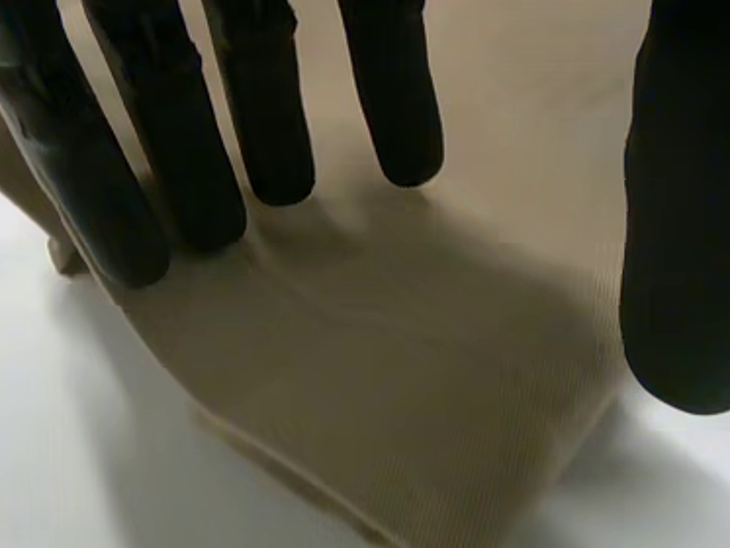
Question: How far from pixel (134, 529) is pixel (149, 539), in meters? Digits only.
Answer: 0.008

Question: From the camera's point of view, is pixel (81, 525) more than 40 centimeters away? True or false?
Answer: False

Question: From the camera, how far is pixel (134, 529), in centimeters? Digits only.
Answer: 25.7

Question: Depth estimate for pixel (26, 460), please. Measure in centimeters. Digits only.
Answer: 28.9

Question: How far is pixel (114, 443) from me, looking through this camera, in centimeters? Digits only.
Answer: 28.7

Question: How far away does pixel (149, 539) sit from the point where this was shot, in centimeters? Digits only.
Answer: 25.2

